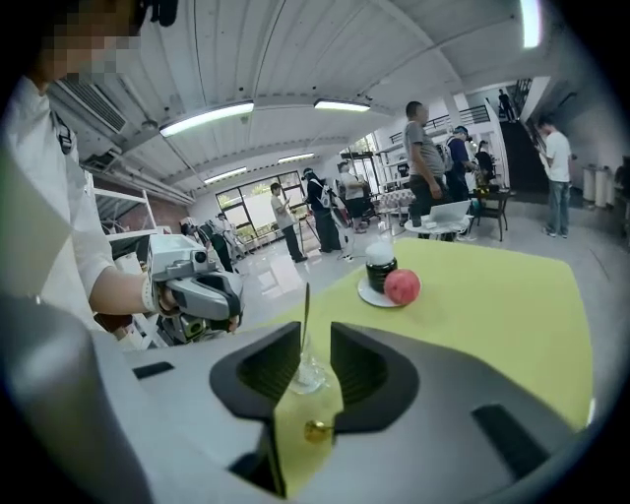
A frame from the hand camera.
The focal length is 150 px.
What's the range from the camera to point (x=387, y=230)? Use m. 3.052
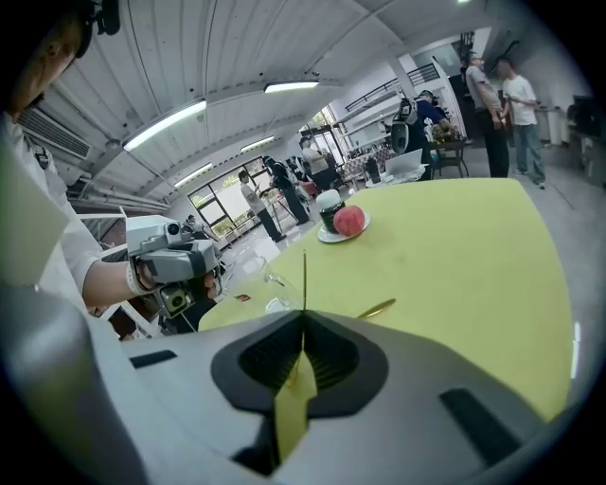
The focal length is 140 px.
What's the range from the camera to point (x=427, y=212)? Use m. 0.255
